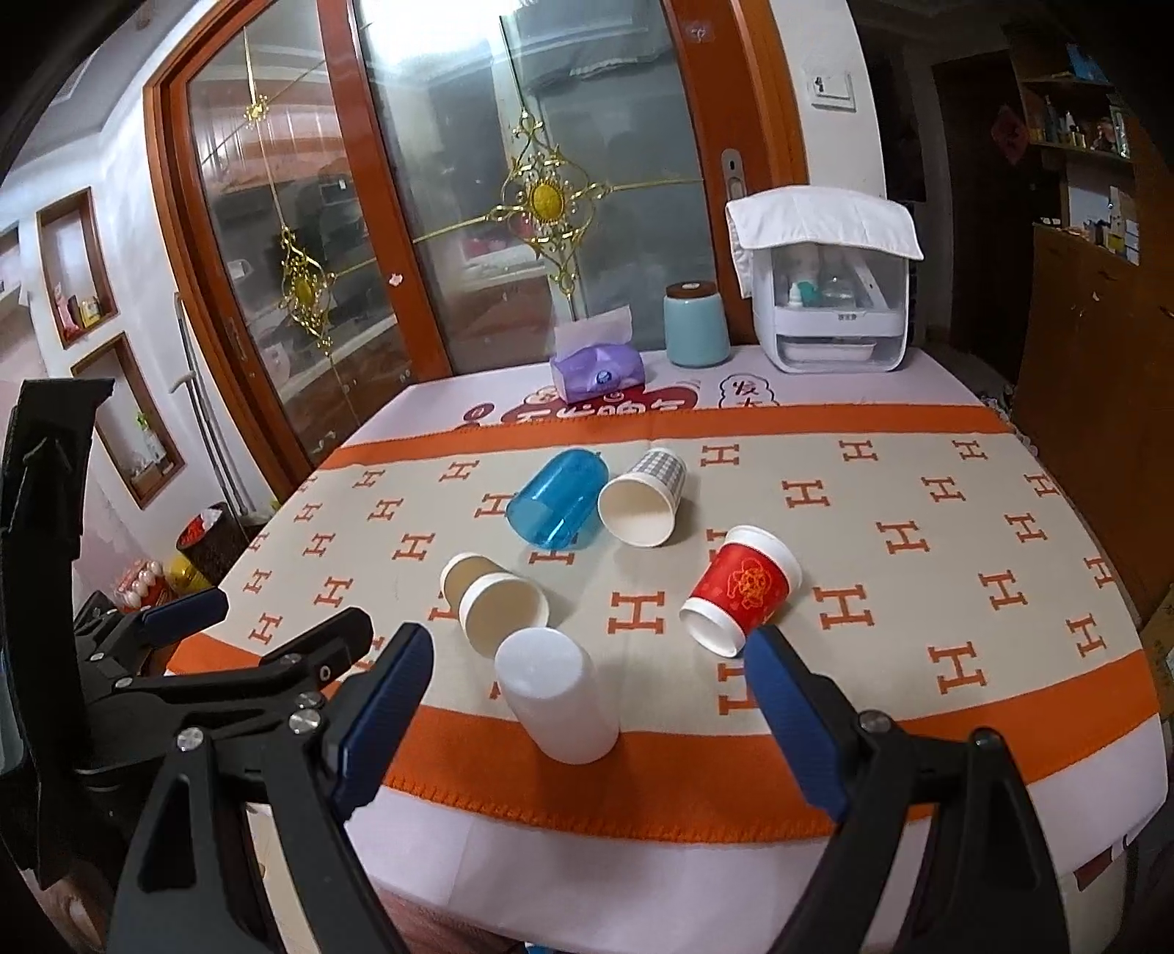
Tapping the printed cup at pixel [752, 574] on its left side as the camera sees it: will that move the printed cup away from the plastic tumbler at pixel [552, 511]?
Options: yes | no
yes
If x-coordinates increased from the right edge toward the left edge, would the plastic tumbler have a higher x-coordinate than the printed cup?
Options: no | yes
yes
